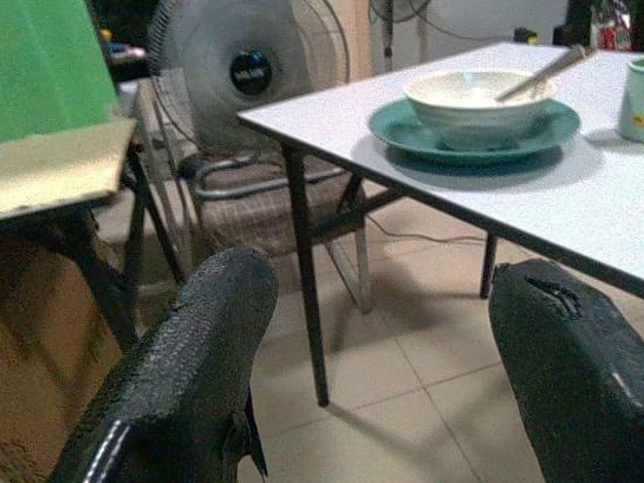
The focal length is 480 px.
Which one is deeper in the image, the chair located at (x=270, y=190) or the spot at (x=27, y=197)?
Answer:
The chair located at (x=270, y=190).
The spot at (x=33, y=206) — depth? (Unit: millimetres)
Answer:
About 560 mm.
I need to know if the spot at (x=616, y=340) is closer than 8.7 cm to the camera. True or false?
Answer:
True.
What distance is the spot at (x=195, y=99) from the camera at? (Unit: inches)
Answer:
About 43.9 in.
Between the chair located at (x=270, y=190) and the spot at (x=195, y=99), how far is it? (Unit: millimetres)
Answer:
About 268 mm.
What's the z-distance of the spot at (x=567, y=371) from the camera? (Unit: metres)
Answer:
About 0.069 m.
